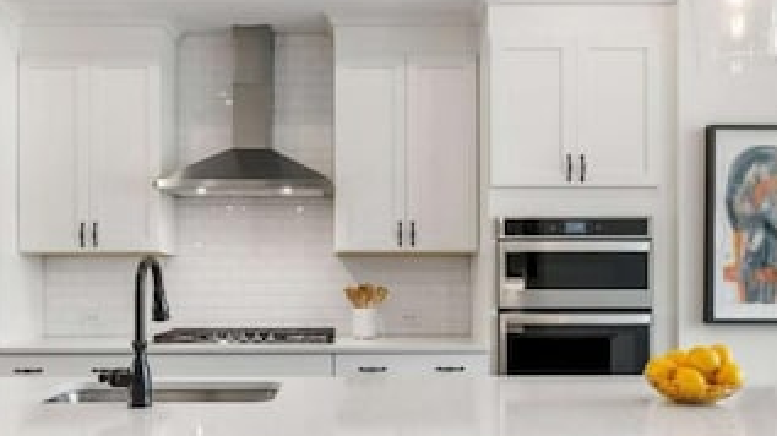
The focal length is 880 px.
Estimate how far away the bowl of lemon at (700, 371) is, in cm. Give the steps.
Edge pixels: (647, 383), (740, 367)
Real size ≈ 23.3 cm
Apparent size = √((740 - 647)² + (383 - 367)²) = 94 px
Distance = focal length × real size / apparent size = 880 × 23.3 / 94 = 218.1 cm
